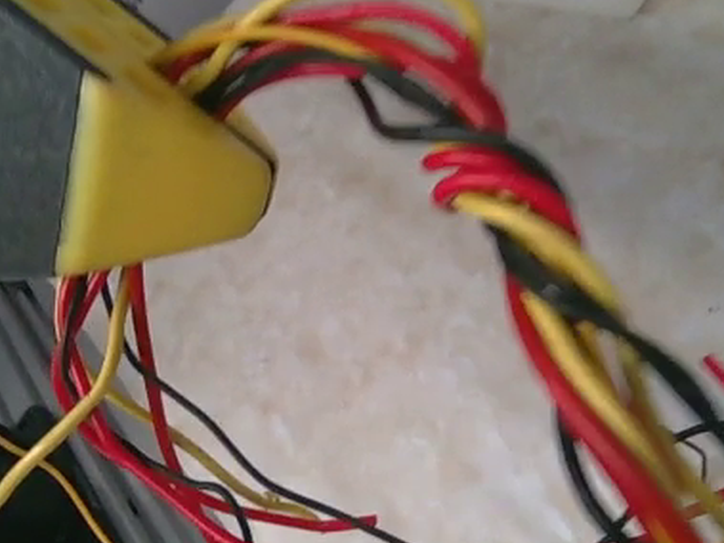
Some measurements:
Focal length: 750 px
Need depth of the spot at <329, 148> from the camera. 480mm or so.
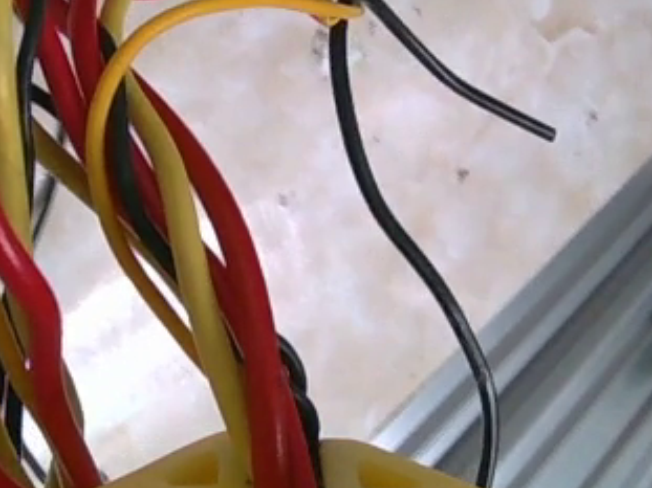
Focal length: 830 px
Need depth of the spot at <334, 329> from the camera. 224mm or so.
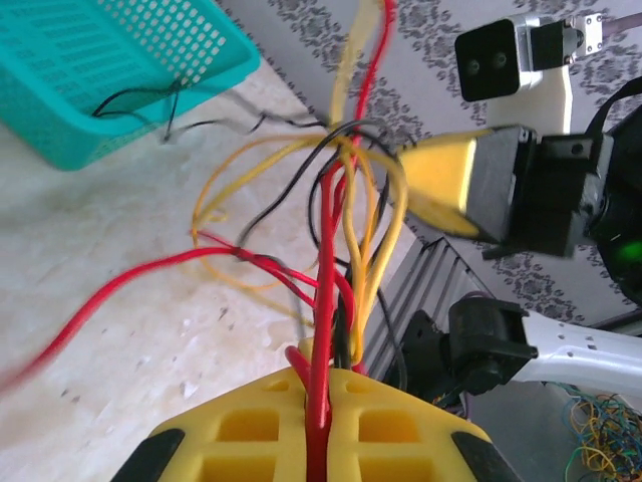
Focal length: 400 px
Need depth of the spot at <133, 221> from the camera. 366mm or so.
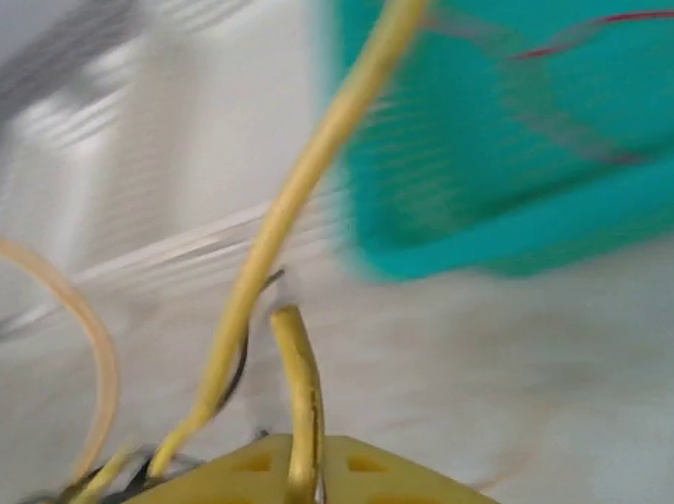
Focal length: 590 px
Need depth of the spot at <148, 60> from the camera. 558mm or so.
